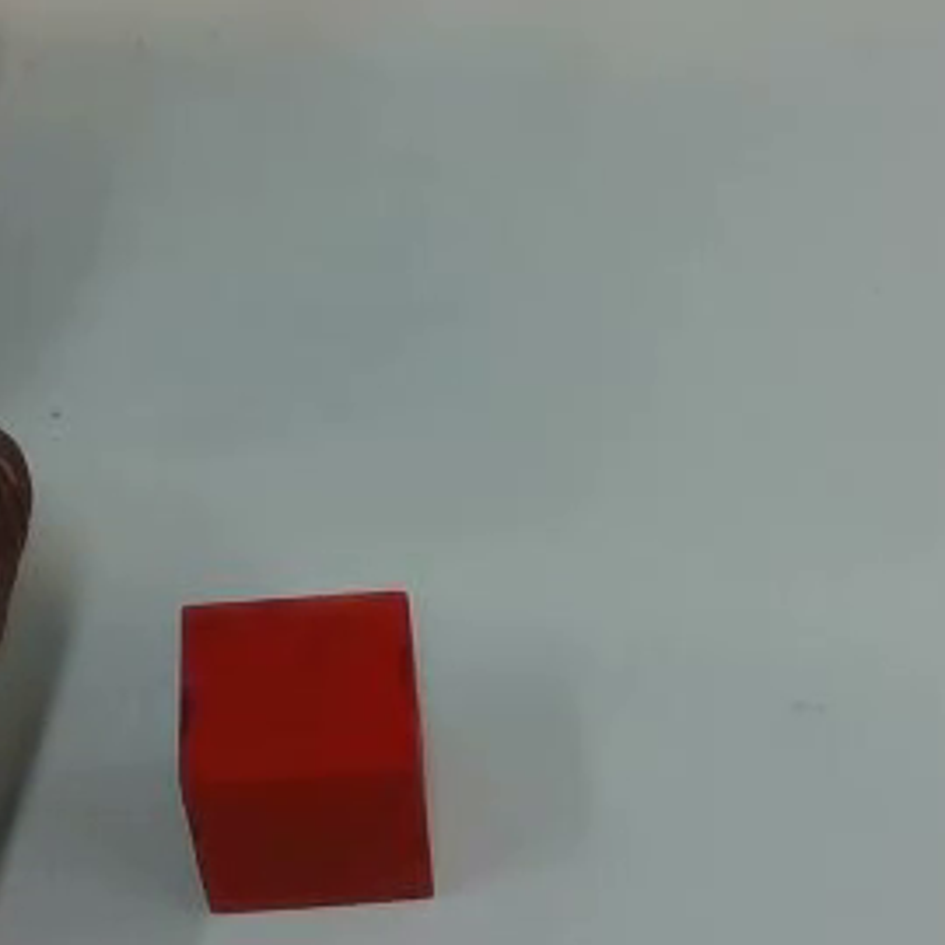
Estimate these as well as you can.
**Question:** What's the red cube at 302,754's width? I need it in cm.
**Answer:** I'd estimate 4.9 centimetres.

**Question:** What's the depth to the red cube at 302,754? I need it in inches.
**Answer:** 17.0 inches from the camera.

